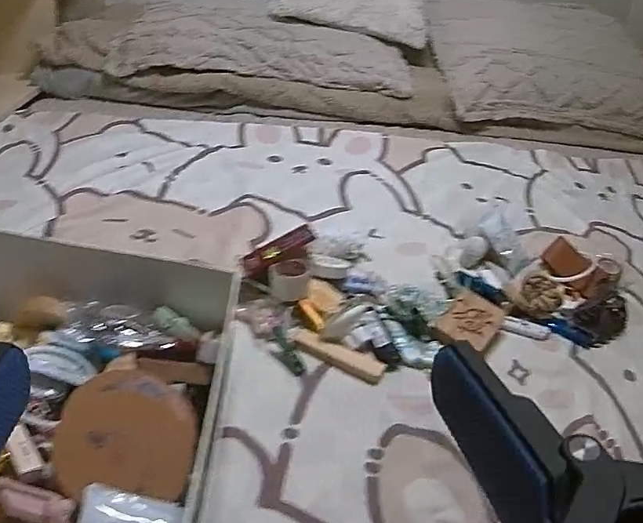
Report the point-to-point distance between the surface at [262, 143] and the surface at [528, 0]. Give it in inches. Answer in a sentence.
My estimate is 40.4 inches.

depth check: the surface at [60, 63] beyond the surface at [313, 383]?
yes

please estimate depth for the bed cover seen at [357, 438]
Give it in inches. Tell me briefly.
Approximately 16.1 inches.

